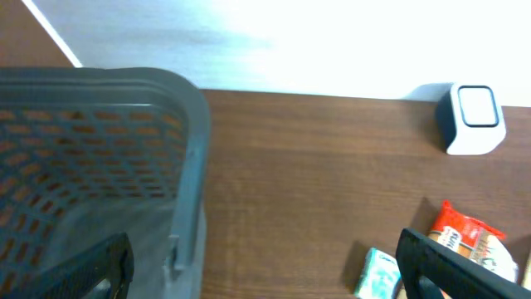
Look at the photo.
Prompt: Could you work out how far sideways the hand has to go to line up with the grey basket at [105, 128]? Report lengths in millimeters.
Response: left 174

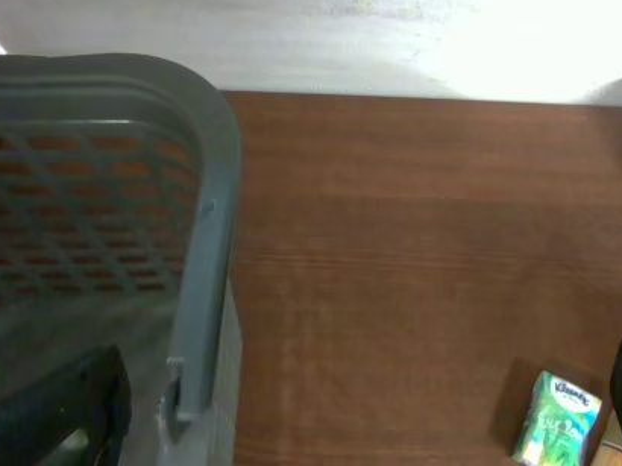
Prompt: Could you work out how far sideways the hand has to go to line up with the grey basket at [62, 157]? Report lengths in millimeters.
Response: left 177

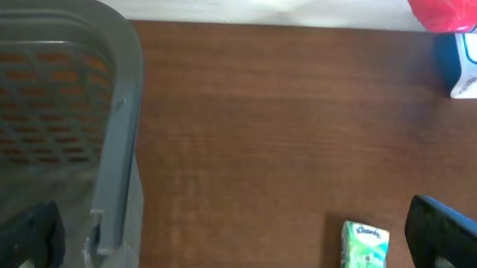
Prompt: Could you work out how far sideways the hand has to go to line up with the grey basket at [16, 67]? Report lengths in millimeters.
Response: left 177

